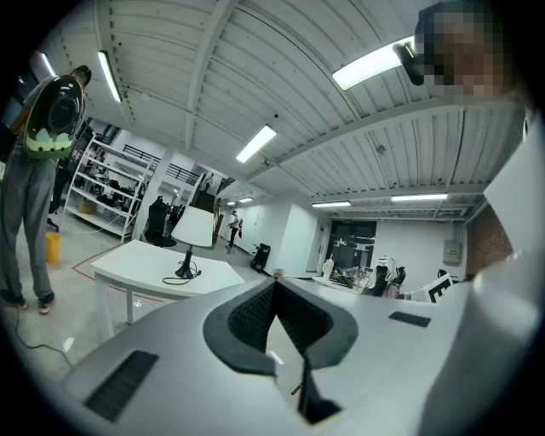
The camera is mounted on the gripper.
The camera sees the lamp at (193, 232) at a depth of 545 mm.
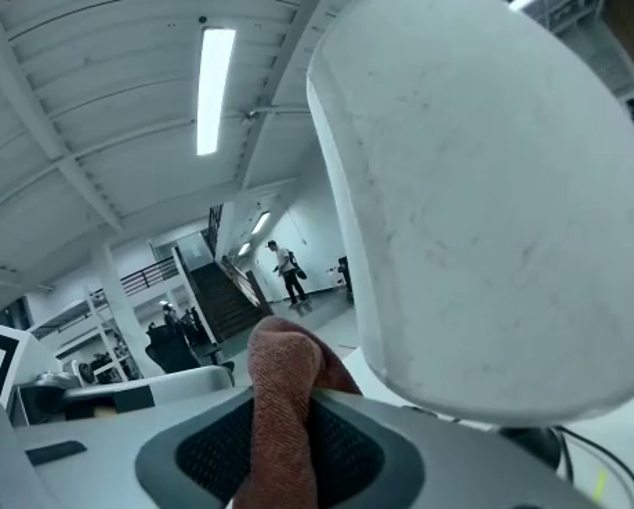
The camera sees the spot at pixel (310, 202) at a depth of 4048 mm.
